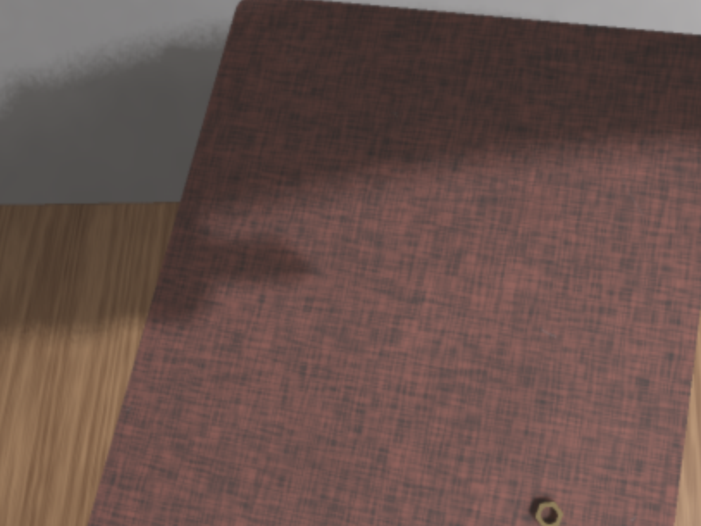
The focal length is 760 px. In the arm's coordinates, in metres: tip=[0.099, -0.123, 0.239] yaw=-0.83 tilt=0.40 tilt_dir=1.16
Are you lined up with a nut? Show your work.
Nut: at (555, 507)
Where the gripper would land: (535, 491)
Error right in the picture: about 0.010 m
Error up in the picture: about -0.008 m
Picture right, in the arm's axes = (cos(yaw), sin(yaw)) = (cos(-0.83), sin(-0.83)) = (0.675, -0.738)
Picture up, in the arm's axes = (-sin(yaw), cos(yaw)) = (0.738, 0.675)
Move = error right * picture right + error up * picture up = 0.010 * (0.675, -0.738) + (-0.008) * (0.738, 0.675) = (0.001, -0.013) m
New position = tip + move = (0.099, -0.123) + (0.001, -0.013) = (0.100, -0.136) m
Length of the move = sqrt(0.001^2 + (-0.013)^2) = 0.013 m
Lined up (within 0.02 m)? 0.013 < 0.02, so yes
